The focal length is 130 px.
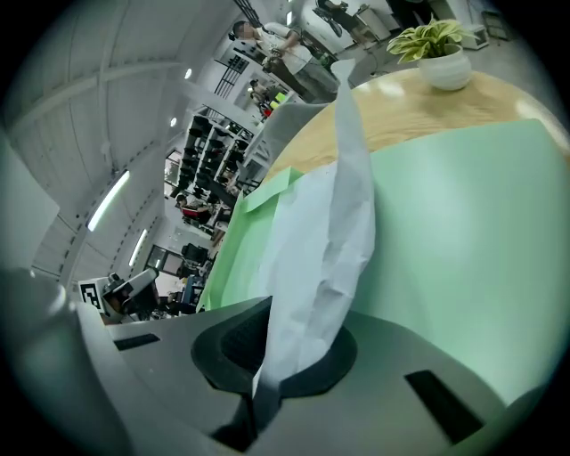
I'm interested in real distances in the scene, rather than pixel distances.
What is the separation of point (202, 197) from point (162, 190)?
6.368 ft

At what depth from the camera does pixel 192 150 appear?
2.088 meters

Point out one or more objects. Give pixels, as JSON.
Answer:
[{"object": "paper", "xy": [329, 240]}, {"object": "green folder", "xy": [445, 223]}]

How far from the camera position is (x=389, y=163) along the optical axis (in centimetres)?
10.0

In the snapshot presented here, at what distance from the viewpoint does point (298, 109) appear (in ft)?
1.904

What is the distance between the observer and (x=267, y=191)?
0.753 feet

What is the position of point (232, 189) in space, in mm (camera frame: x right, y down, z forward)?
(-1107, -858, 2745)

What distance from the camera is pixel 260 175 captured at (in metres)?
2.863

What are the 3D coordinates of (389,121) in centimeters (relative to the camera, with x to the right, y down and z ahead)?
(12.5, -12.6, 10.7)

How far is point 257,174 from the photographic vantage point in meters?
3.062

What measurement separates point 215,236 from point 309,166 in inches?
212.87

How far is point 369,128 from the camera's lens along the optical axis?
0.132 metres

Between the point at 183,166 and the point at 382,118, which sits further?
the point at 183,166

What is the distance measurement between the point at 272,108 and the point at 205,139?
5.136 feet

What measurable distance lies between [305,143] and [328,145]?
3.96 inches

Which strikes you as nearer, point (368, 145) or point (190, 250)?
point (368, 145)

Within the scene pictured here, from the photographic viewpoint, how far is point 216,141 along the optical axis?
6.395 feet

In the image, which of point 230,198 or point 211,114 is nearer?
point 230,198
